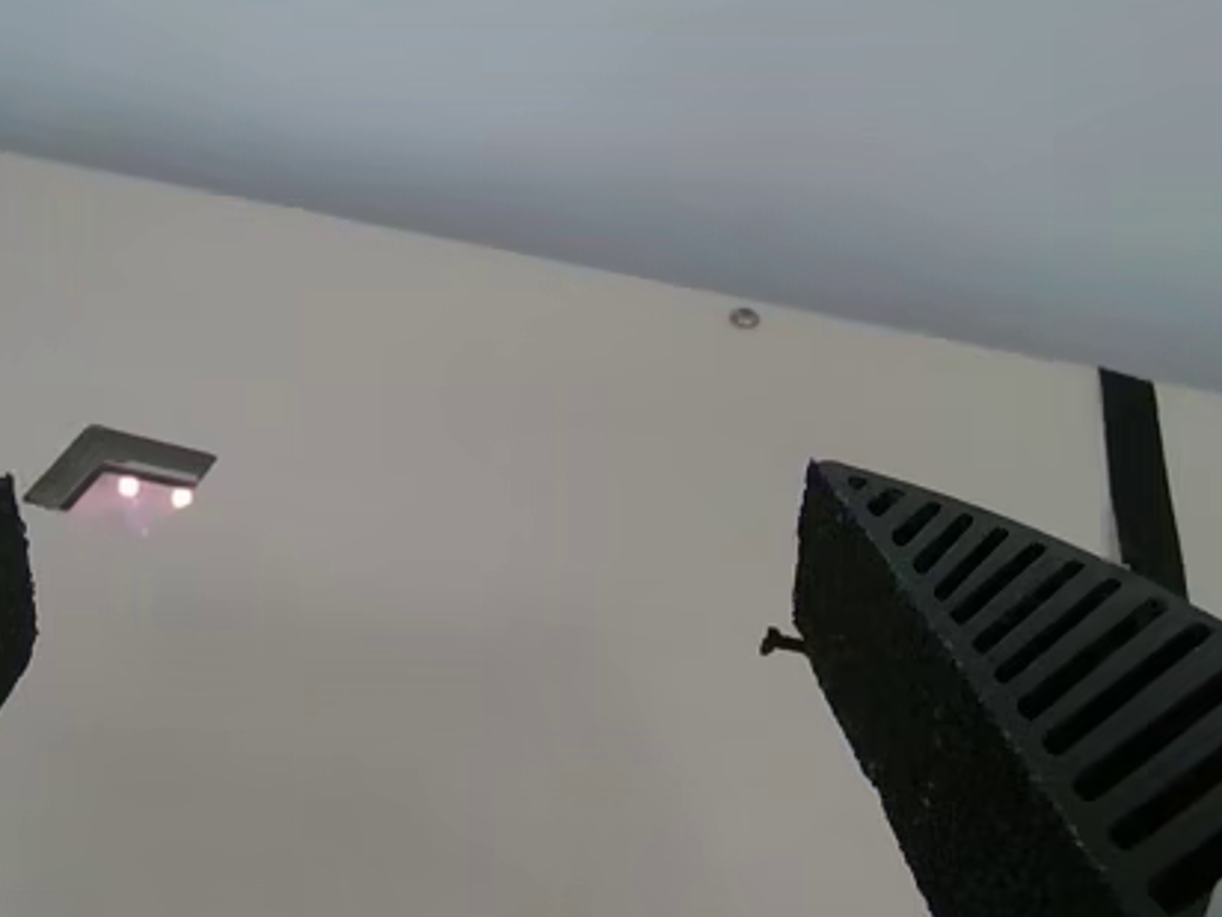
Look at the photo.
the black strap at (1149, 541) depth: 18.5 in.
